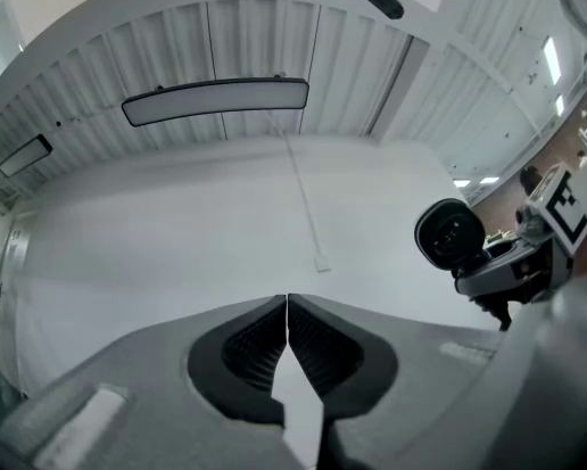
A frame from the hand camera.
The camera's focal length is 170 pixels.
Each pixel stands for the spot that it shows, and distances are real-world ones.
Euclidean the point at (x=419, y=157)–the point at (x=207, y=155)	74.3 inches
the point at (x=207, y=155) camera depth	48.3 inches
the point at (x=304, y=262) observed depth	40.8 inches
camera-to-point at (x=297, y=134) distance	51.0 inches
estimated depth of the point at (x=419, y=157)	50.3 inches
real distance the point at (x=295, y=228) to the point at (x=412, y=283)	33.9 inches
